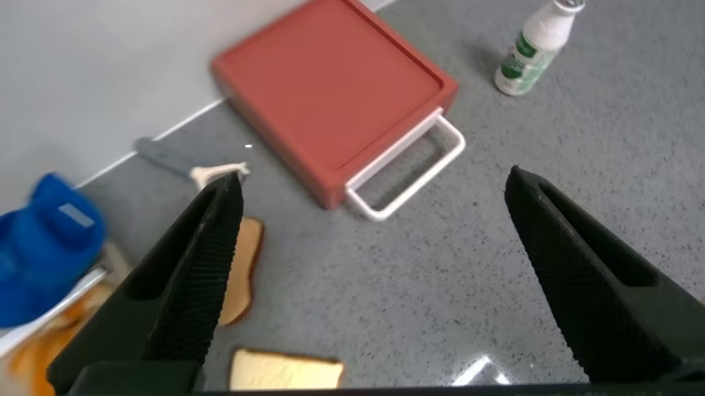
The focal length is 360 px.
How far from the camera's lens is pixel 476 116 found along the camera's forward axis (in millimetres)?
478

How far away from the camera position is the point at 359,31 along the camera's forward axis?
436 mm

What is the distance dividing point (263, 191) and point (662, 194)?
49.6cm

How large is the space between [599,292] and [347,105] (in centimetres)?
34.7

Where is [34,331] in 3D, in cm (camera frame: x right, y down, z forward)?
(-29.0, 12.6, 32.8)

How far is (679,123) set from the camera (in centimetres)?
47.8

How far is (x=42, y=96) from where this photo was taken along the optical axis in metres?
0.332

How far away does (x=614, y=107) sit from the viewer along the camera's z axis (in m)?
0.486

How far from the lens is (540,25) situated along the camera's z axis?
0.395m

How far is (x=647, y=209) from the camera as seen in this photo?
0.432 metres

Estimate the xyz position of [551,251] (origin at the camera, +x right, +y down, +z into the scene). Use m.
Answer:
(0.055, 0.015, 0.095)

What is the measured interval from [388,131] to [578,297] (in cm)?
31.2

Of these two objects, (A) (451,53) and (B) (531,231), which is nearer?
(B) (531,231)

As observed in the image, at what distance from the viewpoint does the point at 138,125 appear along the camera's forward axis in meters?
0.425

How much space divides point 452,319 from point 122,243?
382mm

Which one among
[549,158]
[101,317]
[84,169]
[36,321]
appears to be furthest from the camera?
[549,158]

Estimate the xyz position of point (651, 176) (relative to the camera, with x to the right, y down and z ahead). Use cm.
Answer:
(39.0, -2.6, 44.8)

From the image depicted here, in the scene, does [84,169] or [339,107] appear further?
[84,169]

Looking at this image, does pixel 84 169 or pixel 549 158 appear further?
pixel 549 158

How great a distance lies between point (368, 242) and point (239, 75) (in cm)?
24.3

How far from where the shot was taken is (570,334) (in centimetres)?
8.8

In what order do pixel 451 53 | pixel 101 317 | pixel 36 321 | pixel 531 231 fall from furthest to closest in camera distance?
pixel 451 53 → pixel 36 321 → pixel 531 231 → pixel 101 317

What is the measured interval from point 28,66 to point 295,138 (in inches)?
9.50
